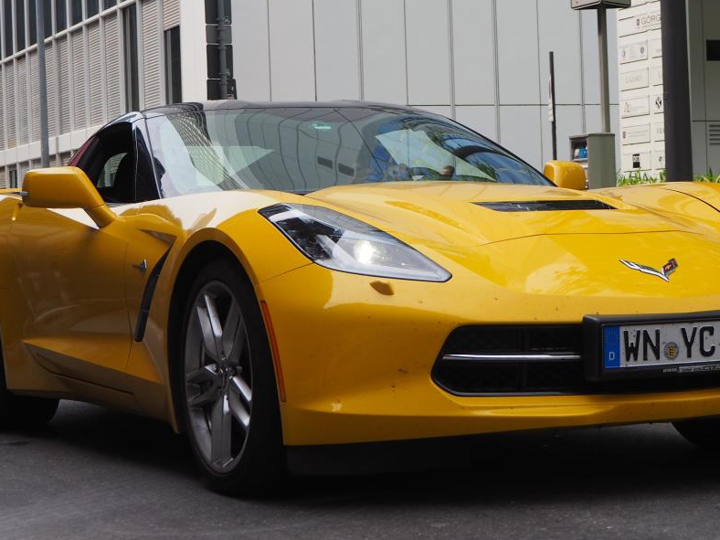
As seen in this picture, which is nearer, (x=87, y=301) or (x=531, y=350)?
(x=531, y=350)

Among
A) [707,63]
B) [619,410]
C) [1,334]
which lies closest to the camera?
[619,410]

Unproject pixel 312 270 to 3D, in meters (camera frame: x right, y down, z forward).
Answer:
(-0.13, 0.00, 4.41)

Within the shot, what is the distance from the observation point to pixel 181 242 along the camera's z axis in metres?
4.97

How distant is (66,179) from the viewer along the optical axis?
5567 mm

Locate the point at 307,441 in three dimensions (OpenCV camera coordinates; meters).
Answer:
(-0.14, 0.47, 4.39)

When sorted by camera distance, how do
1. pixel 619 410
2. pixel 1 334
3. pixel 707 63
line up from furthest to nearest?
pixel 707 63
pixel 1 334
pixel 619 410

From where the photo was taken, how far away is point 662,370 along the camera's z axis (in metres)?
4.32

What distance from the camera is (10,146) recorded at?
44.2 metres

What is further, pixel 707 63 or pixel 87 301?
pixel 707 63

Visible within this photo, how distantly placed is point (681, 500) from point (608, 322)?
0.55m

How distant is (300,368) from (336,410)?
158 millimetres

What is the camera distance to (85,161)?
21.0 ft

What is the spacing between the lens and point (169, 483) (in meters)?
5.06

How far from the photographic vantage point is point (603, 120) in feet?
41.0

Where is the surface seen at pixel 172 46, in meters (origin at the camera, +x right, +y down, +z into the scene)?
(-3.75, -4.47, 32.00)

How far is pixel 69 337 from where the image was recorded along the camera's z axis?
5847mm

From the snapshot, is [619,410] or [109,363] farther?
[109,363]

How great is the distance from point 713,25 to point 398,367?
105 ft

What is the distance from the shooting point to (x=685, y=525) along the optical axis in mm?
4040

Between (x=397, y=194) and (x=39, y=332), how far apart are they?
5.94ft

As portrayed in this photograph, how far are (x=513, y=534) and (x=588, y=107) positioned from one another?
2813 cm

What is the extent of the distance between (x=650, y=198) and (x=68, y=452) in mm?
2329
